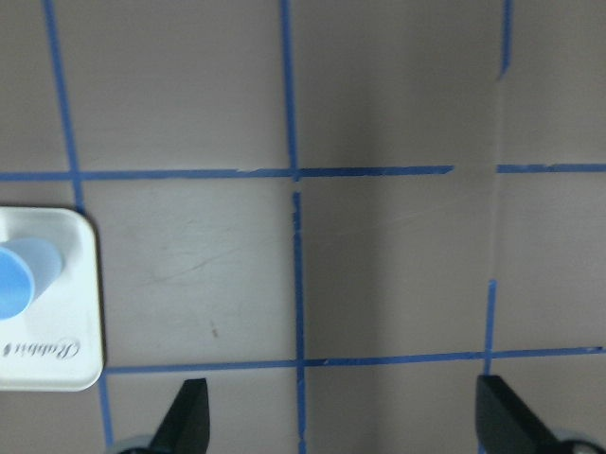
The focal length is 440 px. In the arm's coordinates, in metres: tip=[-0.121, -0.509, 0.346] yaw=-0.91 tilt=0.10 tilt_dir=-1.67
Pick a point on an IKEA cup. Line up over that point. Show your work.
IKEA cup: pixel (30, 260)
Where the gripper would land: (296, 224)
Offset right in the image ≈ -0.265 m
Offset up in the image ≈ -0.015 m
Image right, in the arm's axes = (cos(yaw), sin(yaw)) = (cos(-0.91), sin(-0.91)) = (0.614, -0.790)
Image up, in the arm's axes = (-sin(yaw), cos(yaw)) = (0.790, 0.614)
Move = offset right · image right + offset up · image up = -0.265 · (0.614, -0.790) + (-0.015) · (0.790, 0.614) = (-0.175, 0.200) m
New position = tip + move = (-0.121, -0.509) + (-0.175, 0.200) = (-0.296, -0.309) m
Distance to move = √((-0.175)² + 0.200²) = 0.266 m
Lined up to begin with (within 0.02 m)? 0.266 ≥ 0.02, so no
